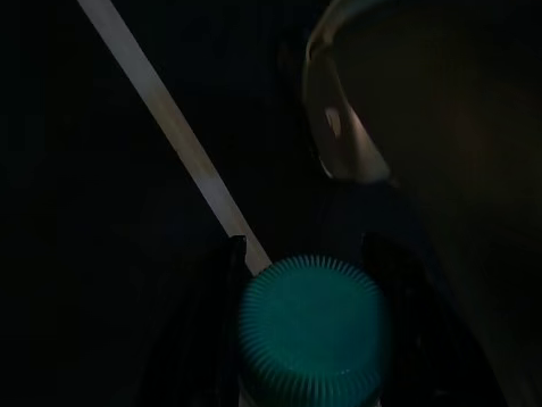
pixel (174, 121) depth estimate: 539 millimeters.
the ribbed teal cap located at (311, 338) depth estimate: 80 millimeters.
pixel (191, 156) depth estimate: 549 millimeters.
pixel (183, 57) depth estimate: 531 millimeters.
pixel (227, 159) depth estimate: 552 millimeters.
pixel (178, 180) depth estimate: 551 millimeters.
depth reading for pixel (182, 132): 542 millimeters.
